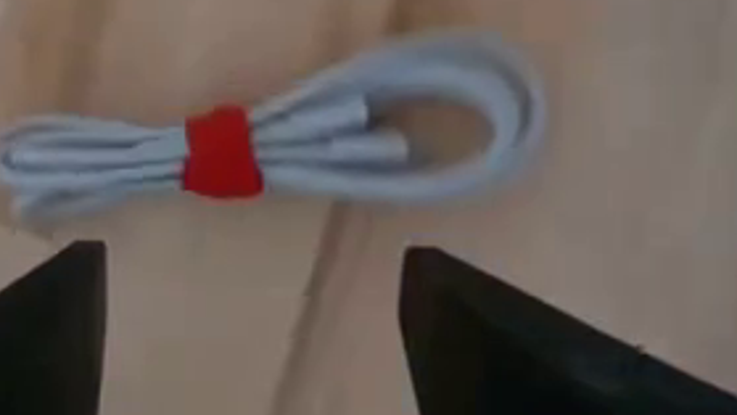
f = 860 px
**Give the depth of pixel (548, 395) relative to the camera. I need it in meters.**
roughly 0.079 meters

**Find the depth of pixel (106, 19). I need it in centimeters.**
roughly 20.4 centimeters

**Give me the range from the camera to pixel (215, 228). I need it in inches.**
roughly 8.6 inches

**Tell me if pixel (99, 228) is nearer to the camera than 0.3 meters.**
yes

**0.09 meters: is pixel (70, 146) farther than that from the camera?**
yes

